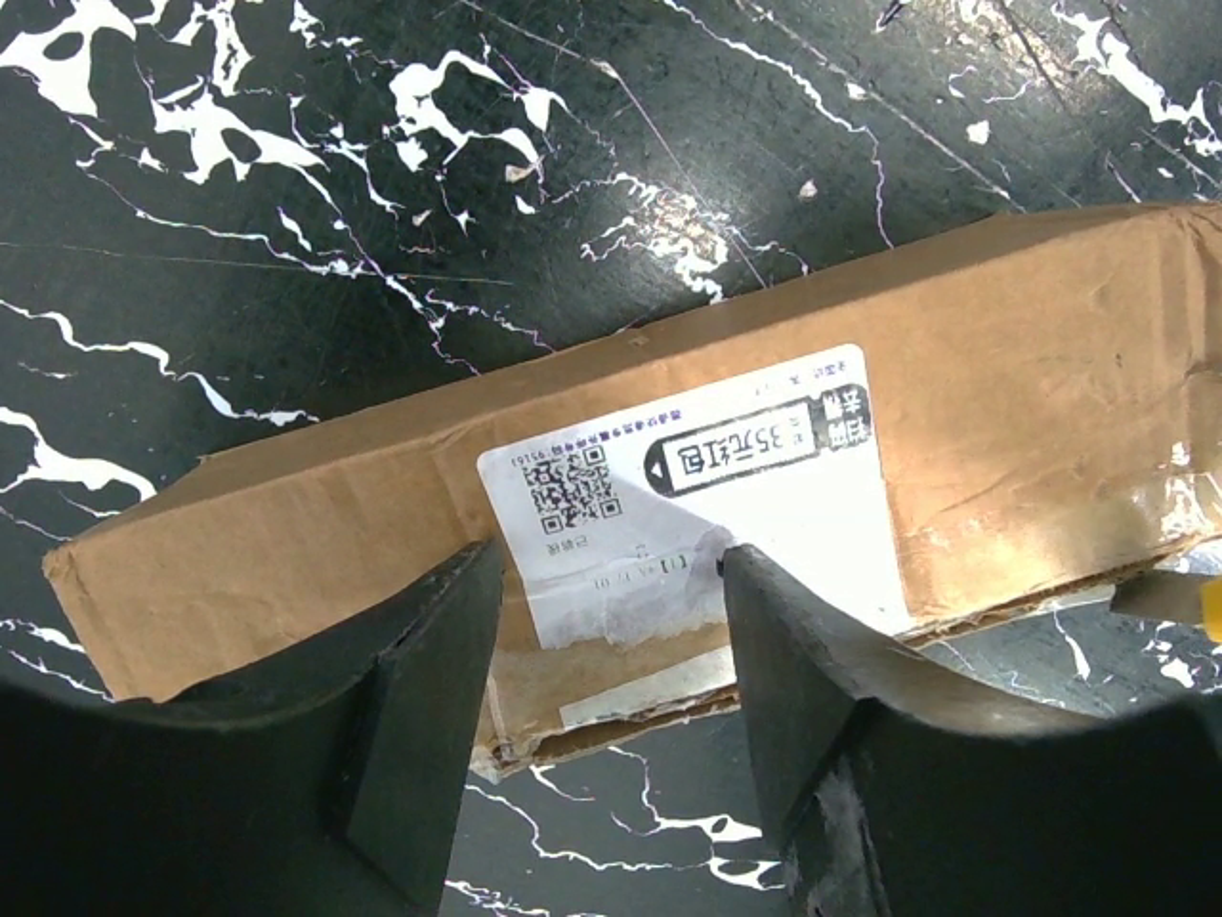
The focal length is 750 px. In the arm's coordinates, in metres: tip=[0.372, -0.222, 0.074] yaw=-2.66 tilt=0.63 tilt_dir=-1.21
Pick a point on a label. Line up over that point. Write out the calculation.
Label: pixel (621, 507)
Spot straight below the gripper: (604, 562)
Offset right in the picture ≈ 0.003 m
Offset up in the picture ≈ 0.013 m
Picture right, in the arm's axes = (cos(yaw), sin(yaw)) = (cos(-2.66), sin(-2.66)) = (-0.886, -0.463)
Picture up, in the arm's axes = (-sin(yaw), cos(yaw)) = (0.463, -0.886)
Move = offset right × picture right + offset up × picture up = 0.003 × (-0.886, -0.463) + 0.013 × (0.463, -0.886) = (0.003, -0.013) m
New position = tip + move = (0.372, -0.222) + (0.003, -0.013) = (0.375, -0.235) m
Length of the move = √(0.003² + (-0.013)²) = 0.013 m
Lined up before moving (within 0.02 m)? 0.013 < 0.02, so yes
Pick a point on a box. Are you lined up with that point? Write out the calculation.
Box: pixel (1037, 352)
Spot straight below the gripper: (604, 562)
Offset right in the picture ≈ 0.083 m
Offset up in the picture ≈ 0.044 m
Picture right, in the arm's axes = (cos(yaw), sin(yaw)) = (cos(-2.66), sin(-2.66)) = (-0.886, -0.463)
Picture up, in the arm's axes = (-sin(yaw), cos(yaw)) = (0.463, -0.886)
Move = offset right × picture right + offset up × picture up = 0.083 × (-0.886, -0.463) + 0.044 × (0.463, -0.886) = (-0.053, -0.077) m
New position = tip + move = (0.372, -0.222) + (-0.053, -0.077) = (0.319, -0.299) m
Length of the move = √((-0.053)² + (-0.077)²) = 0.093 m
Lined up (within 0.02 m)? 0.093 ≥ 0.02, so no
